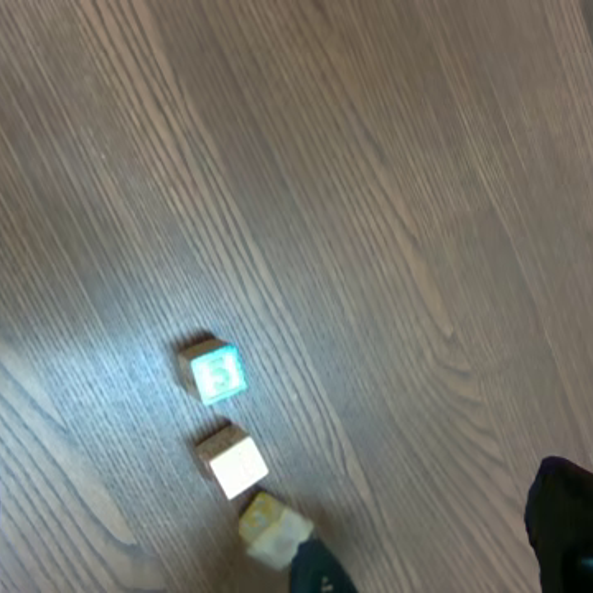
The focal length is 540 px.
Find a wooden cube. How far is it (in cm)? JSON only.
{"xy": [229, 453], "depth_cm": 32.7}
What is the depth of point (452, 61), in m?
0.413
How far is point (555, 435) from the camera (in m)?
0.479
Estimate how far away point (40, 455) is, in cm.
31.3
